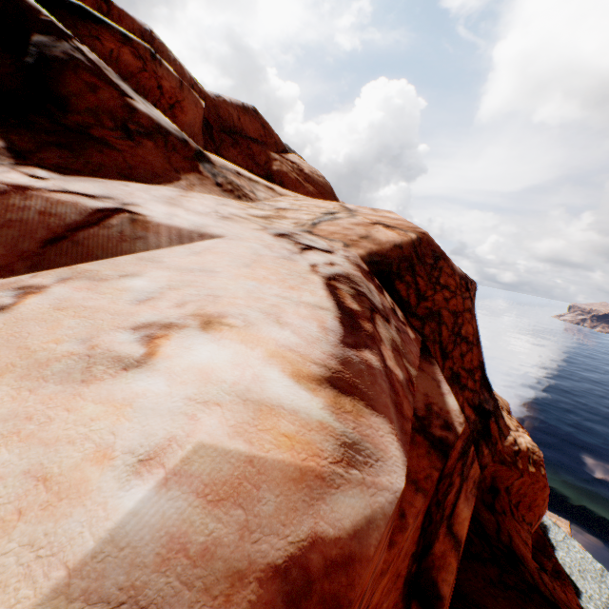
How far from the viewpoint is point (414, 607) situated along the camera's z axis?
14.0 feet

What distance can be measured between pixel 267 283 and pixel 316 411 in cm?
205

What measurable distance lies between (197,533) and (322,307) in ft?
8.21

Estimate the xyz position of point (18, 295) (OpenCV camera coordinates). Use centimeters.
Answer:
(-319, -10, 340)

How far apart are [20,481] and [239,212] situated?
630 cm

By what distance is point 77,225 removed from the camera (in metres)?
4.41

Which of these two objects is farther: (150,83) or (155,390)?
(150,83)

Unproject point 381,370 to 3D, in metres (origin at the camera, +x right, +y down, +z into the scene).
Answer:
(0.73, 0.63, 2.91)

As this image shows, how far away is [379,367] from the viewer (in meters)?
2.94

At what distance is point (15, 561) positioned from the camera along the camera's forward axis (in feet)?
4.10

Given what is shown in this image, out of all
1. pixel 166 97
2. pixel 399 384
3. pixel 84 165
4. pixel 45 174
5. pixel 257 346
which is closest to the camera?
pixel 257 346

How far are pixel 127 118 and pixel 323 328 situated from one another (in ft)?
25.2

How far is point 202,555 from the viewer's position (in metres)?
1.39

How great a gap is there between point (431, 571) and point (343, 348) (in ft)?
13.8

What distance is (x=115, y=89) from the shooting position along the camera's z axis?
23.9 ft

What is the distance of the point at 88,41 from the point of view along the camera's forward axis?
8.96m

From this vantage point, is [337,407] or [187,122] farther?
[187,122]

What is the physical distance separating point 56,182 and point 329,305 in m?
4.94

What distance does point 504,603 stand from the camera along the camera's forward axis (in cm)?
742

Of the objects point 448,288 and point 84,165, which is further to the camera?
point 448,288

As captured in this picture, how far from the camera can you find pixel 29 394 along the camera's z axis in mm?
2059

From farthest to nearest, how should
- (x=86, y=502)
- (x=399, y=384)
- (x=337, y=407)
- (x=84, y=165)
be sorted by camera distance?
(x=84, y=165), (x=399, y=384), (x=337, y=407), (x=86, y=502)

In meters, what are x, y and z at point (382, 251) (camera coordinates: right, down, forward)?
(1.71, -1.17, 6.72)
